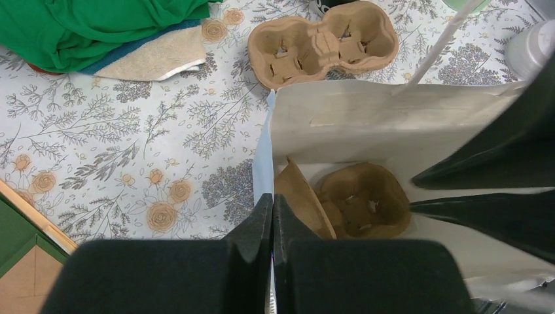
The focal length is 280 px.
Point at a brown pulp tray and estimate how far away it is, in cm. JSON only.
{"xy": [299, 47], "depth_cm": 42.5}
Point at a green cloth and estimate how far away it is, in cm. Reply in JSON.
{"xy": [62, 33], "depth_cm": 32.7}
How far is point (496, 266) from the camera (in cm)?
22.3
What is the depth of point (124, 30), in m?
0.349
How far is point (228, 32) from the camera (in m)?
0.438
